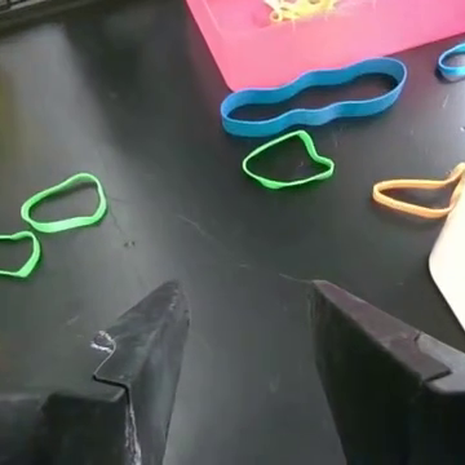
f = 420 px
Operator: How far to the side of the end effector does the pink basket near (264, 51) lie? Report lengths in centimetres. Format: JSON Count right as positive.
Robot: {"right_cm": 2.7}
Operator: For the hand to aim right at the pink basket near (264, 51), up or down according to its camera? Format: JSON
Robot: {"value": "up"}
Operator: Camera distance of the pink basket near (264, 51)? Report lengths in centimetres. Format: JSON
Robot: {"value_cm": 31.9}
